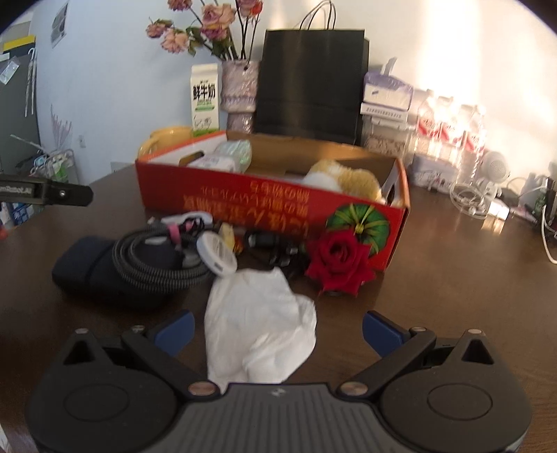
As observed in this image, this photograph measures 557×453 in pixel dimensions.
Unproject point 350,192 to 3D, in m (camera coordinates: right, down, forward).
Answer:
(0.089, -0.073, 0.310)

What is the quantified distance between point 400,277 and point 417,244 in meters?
0.079

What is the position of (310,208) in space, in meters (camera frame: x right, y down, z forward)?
(0.028, -0.038, 0.232)

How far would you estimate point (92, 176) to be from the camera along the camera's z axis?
126.9 cm

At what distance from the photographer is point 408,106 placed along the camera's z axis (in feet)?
1.368

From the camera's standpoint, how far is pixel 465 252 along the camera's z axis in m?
0.281

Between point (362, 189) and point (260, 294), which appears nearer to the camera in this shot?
point (260, 294)

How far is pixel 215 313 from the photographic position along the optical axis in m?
0.146

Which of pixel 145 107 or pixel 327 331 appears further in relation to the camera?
pixel 145 107

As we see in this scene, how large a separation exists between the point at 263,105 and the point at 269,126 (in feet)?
0.191

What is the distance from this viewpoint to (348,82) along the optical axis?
0.452 metres

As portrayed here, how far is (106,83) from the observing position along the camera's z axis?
2.826 ft

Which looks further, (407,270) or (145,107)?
(145,107)

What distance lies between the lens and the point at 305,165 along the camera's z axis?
17.15 inches

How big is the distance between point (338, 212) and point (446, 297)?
0.138 m

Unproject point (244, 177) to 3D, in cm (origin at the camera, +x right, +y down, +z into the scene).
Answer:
(-3.4, -7.1, 23.9)

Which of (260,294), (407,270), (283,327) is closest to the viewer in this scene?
(283,327)

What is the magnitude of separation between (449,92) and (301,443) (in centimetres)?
71.0

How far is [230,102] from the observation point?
1.900 feet

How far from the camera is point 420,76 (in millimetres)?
453

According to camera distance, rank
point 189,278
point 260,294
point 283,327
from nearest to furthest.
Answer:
point 283,327 < point 260,294 < point 189,278

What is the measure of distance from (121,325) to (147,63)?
1.063 meters

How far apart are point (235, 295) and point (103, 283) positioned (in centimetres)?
11.3
